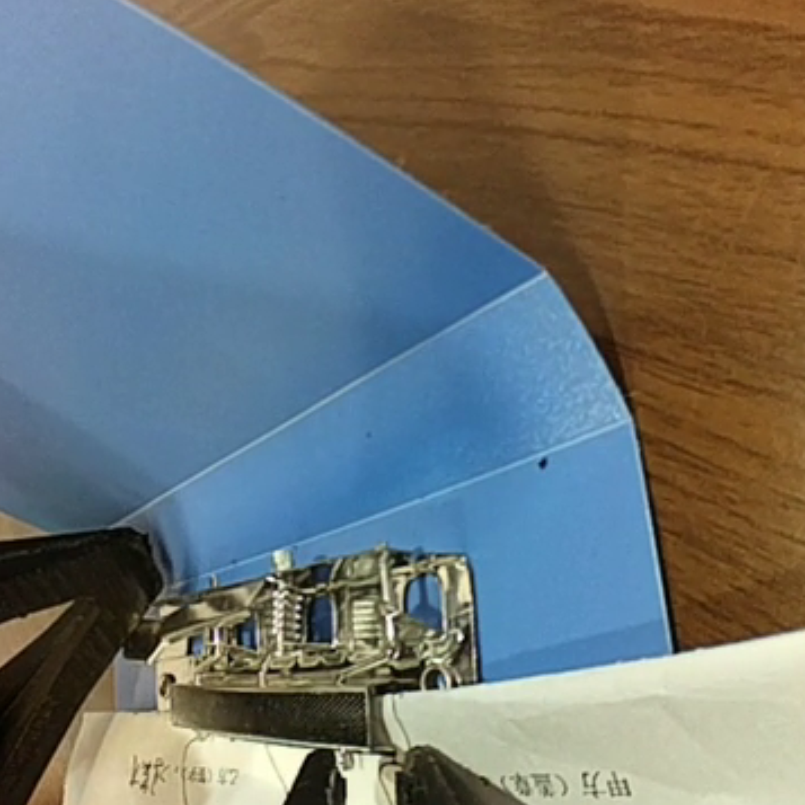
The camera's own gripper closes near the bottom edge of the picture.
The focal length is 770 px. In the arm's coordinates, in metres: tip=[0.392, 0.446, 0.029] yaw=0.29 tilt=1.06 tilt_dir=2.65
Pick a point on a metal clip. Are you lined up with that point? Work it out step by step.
Metal clip: at (323, 625)
Going straight down, the gripper lands at: (387, 777)
Offset right in the image: about -0.016 m
Offset up in the image: about 0.020 m
Image right, in the arm's axes = (cos(yaw), sin(yaw)) = (cos(0.29), sin(0.29)) = (0.958, 0.286)
Image up, in the arm's axes = (-sin(yaw), cos(yaw)) = (-0.286, 0.958)
Move = offset right * image right + offset up * image up = -0.016 * (0.958, 0.286) + 0.020 * (-0.286, 0.958) = (-0.021, 0.015) m
New position = tip + move = (0.392, 0.446) + (-0.021, 0.015) = (0.371, 0.461) m
Distance to move = sqrt((-0.021)^2 + 0.015^2) = 0.026 m
Lined up (within 0.02 m)? 0.026 >= 0.02, so no
